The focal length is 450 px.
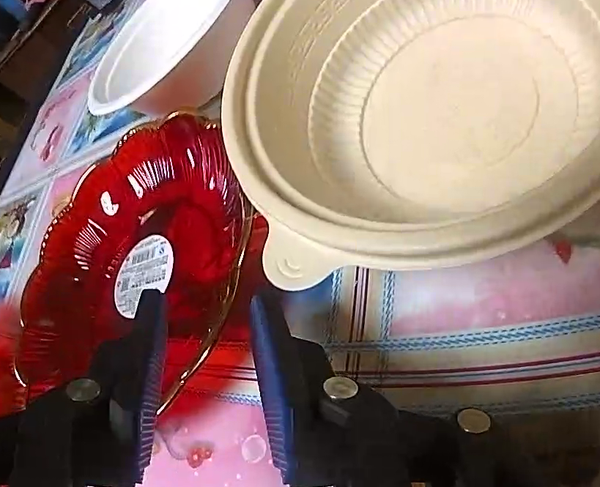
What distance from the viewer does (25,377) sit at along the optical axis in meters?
0.183

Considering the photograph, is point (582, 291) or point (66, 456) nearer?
point (66, 456)

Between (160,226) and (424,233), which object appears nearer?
(424,233)

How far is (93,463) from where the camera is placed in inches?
2.68

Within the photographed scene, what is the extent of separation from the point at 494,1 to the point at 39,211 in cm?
35.7

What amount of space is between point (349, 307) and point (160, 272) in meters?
0.099

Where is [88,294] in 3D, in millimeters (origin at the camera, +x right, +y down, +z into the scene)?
(-111, 29, 220)

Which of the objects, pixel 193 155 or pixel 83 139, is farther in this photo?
pixel 83 139

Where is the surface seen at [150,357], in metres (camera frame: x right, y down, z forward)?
(-0.032, 0.026, 0.093)

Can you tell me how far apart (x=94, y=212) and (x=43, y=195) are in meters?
0.158

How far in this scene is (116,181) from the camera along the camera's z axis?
22.3 centimetres

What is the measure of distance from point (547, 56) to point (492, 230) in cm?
9.6

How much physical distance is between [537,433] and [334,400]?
61 mm

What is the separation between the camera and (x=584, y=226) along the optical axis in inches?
4.40

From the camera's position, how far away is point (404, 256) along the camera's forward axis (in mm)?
93

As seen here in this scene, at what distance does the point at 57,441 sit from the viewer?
0.204ft

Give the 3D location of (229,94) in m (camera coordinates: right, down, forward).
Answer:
(-0.023, -0.051, 0.146)

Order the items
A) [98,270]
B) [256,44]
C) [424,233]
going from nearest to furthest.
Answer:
[424,233] → [256,44] → [98,270]

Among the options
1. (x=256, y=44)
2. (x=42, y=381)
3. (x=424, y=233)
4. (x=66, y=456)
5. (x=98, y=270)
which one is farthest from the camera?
(x=98, y=270)

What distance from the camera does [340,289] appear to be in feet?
0.494

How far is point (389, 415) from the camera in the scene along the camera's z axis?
0.080m

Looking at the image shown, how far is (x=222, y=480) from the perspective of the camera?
14.0cm

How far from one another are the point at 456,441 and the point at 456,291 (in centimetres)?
6.1
